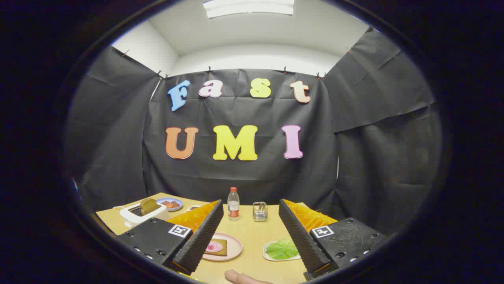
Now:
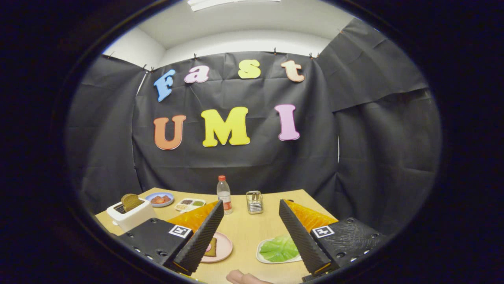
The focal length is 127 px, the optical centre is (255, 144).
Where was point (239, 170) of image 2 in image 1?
[246, 183]
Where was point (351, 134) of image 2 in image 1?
[349, 153]
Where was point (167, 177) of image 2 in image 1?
[175, 184]
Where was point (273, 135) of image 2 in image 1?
[278, 153]
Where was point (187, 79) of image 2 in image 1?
[201, 92]
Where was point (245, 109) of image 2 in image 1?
[255, 128]
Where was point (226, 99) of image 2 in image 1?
[238, 116]
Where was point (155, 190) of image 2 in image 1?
[162, 195]
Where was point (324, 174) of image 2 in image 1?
[323, 190]
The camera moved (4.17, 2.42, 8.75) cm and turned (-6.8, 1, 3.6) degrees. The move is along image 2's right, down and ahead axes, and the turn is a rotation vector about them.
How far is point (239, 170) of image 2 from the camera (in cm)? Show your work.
Match in image 1: (246, 183)
Lens distortion: too large to triangulate
Estimated depth ≈ 91.6 cm
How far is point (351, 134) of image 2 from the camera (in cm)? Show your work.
Match in image 1: (349, 153)
Lens distortion: too large to triangulate
Estimated depth ≈ 70.9 cm
